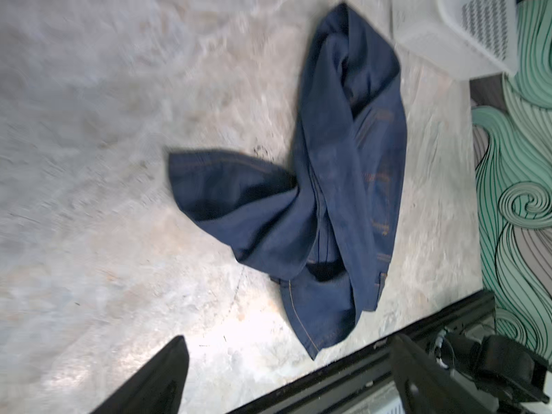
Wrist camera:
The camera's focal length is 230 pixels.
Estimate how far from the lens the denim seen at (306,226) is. Roughly 288 millimetres.
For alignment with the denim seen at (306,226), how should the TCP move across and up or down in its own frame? 21 millimetres right, 58 millimetres down.
